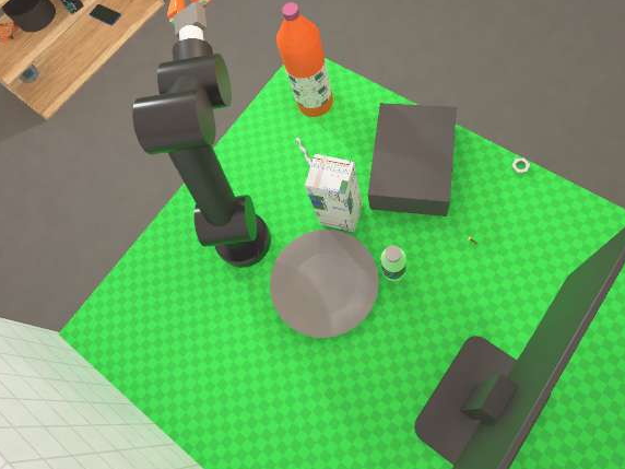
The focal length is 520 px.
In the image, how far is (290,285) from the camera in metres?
1.090

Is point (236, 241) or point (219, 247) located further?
point (219, 247)

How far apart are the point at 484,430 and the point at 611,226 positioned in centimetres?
53.3

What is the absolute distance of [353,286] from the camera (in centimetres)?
107.1

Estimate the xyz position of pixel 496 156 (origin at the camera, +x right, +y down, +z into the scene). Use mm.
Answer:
(402, -170, 1117)

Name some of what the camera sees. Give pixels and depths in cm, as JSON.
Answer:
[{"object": "bottle", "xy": [304, 62], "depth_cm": 103.0}, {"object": "box", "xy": [413, 159], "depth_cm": 105.8}, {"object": "plate", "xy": [323, 283], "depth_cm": 108.3}, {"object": "monitor", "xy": [506, 396], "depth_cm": 70.8}]

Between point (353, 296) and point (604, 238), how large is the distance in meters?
0.513

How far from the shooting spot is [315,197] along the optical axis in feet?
3.207

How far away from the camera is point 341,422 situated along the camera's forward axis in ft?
3.268

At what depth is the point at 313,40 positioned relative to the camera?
0.998 m

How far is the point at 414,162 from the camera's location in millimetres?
1055

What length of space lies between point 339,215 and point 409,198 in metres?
0.144

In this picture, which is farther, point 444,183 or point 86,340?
point 86,340

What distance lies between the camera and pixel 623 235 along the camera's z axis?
0.640 metres

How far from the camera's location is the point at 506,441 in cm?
57.7

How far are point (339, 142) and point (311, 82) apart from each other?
0.161 metres

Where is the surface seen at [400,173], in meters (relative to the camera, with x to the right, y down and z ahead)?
(0.180, -0.126, 1.052)
